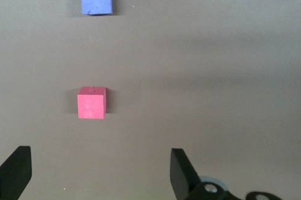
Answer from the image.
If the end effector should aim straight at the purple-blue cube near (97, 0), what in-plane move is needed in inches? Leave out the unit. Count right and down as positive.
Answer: (-1.1, -7.1)
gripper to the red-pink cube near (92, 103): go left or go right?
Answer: left
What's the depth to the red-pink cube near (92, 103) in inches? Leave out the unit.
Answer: 21.3
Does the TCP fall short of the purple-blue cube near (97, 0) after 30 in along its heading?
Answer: No.
